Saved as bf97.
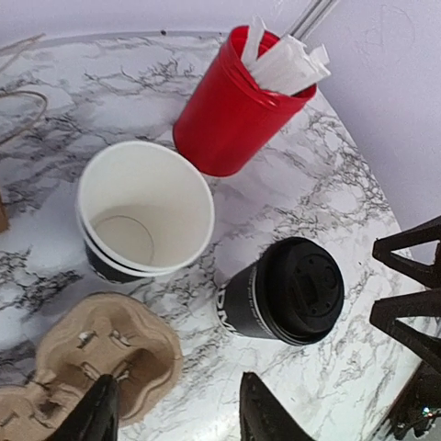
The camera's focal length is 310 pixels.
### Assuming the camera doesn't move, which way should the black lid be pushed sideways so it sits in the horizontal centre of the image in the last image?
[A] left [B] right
[A]

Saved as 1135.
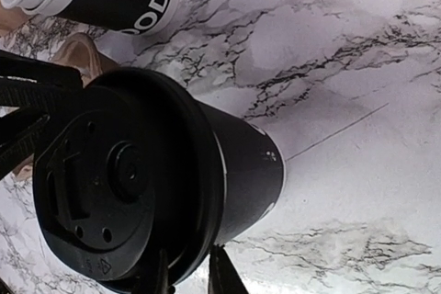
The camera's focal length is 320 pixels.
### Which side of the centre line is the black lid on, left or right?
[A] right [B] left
[B]

